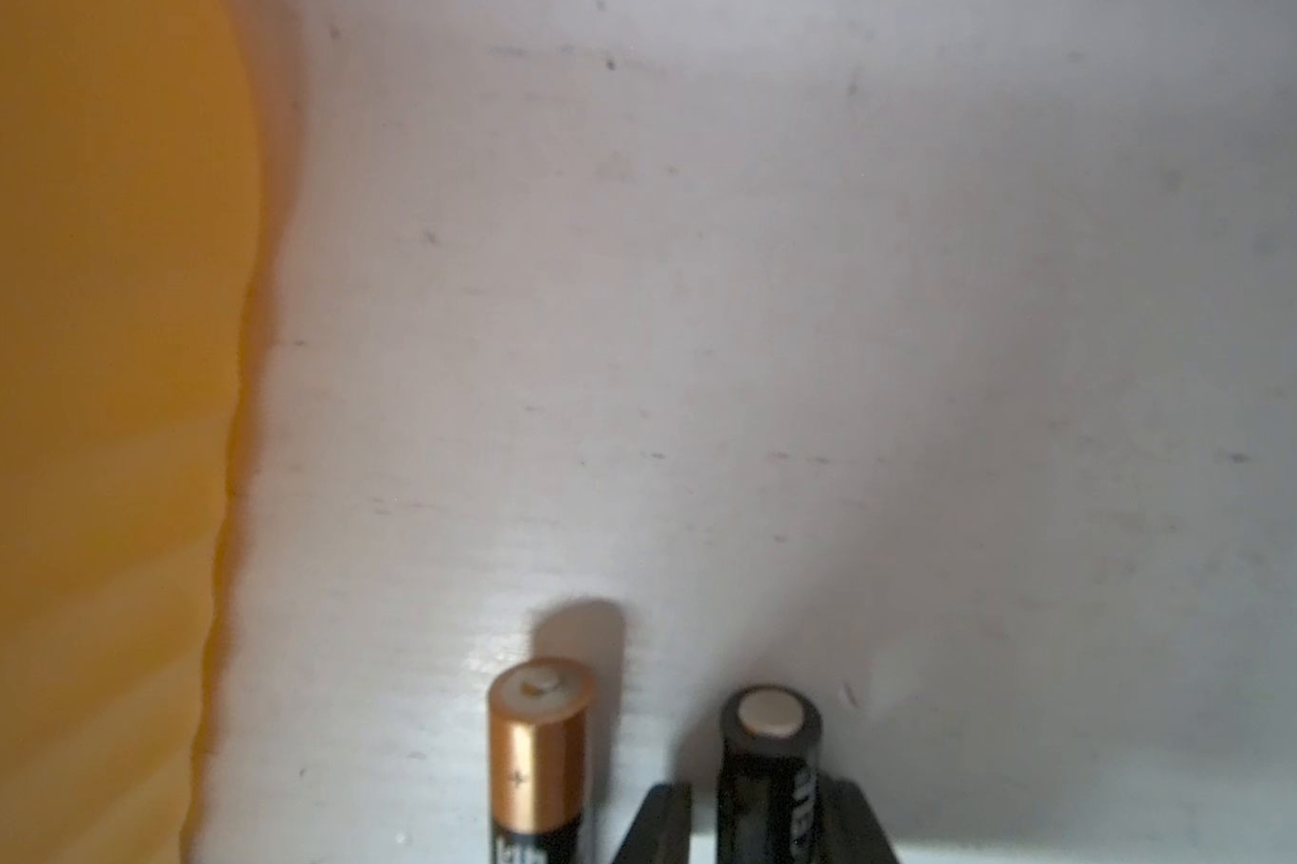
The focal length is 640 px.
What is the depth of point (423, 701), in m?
0.094
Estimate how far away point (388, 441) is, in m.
0.084
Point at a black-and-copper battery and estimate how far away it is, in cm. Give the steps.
Pixel: (538, 700)
Edge pixels: (491, 837), (586, 837)
Apparent span = 586 − 491 = 95 px
Real span ≈ 1.2 cm
Distance from the camera = focal length × real span / apparent span = 640 × 1.2 / 95 = 8.1 cm
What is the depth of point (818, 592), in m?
0.086
